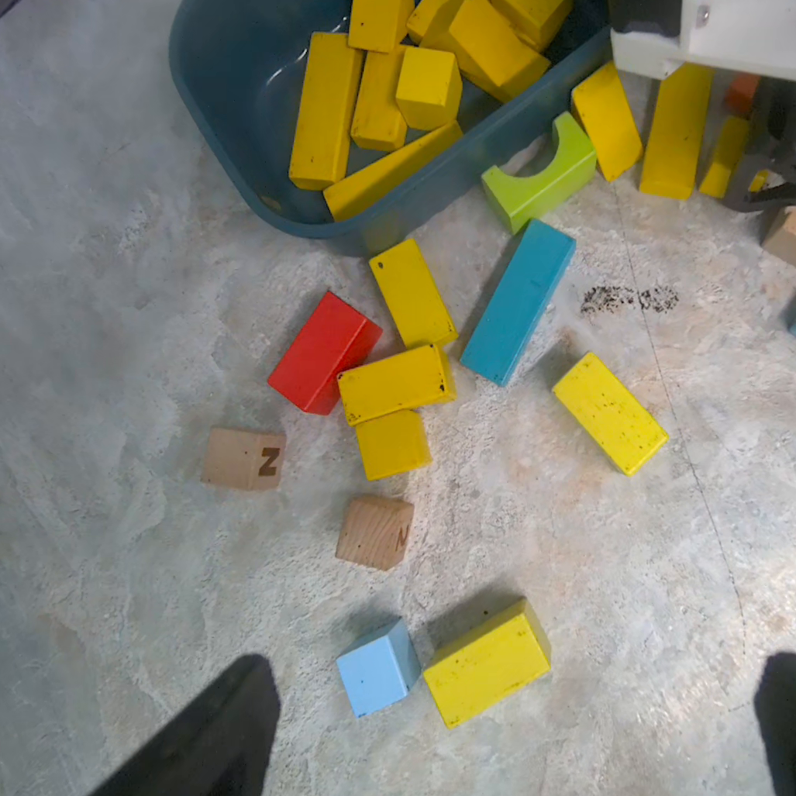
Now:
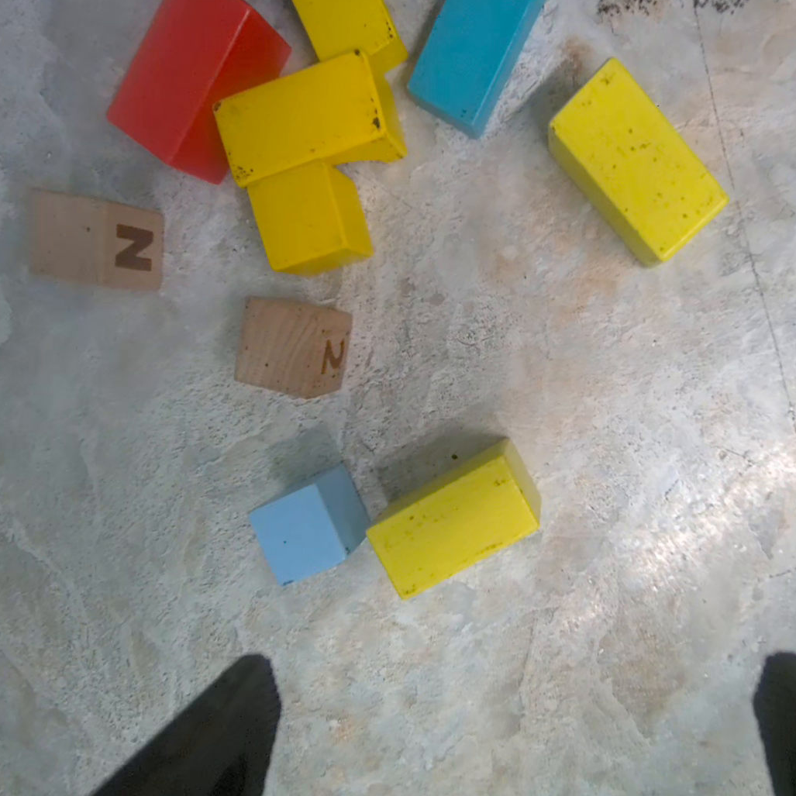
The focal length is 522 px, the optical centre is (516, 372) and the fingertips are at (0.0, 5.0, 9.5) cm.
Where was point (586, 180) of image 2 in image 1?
[576, 420]
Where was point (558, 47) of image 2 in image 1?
[556, 331]
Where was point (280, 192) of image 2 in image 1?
[377, 428]
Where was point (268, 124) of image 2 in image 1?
[372, 387]
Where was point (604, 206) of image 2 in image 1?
[589, 436]
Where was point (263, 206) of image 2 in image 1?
[364, 437]
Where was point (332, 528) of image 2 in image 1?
[398, 671]
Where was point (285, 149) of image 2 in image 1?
[382, 403]
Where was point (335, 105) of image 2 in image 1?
[416, 376]
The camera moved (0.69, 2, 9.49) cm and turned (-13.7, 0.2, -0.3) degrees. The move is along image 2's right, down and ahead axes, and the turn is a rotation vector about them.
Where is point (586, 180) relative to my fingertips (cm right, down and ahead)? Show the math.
In image 1: (576, 420)
Lens distortion: small, but non-square pixels can throw off triangulation
Depth by eye ≈ 18.0 cm
Right of the camera ≈ 2.4 cm
Down from the camera ≈ -6.2 cm
From the fingertips = (right, down, depth) − fingertips = (2.4, -6.2, 18.0) − (0.0, 5.0, 9.5) = (2.4, -11.2, 8.5) cm
Between the fingers? no
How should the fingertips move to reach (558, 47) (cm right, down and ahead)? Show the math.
In image 1: (556, 331)
Lens distortion: small, but non-square pixels can throw off triangulation
Depth by eye ≈ 19.6 cm
Right of the camera ≈ 1.6 cm
Down from the camera ≈ -11.4 cm
From the fingertips = (right, down, depth) − fingertips = (1.6, -11.4, 19.6) − (0.0, 5.0, 9.5) = (1.6, -16.4, 10.1) cm
Between the fingers? no
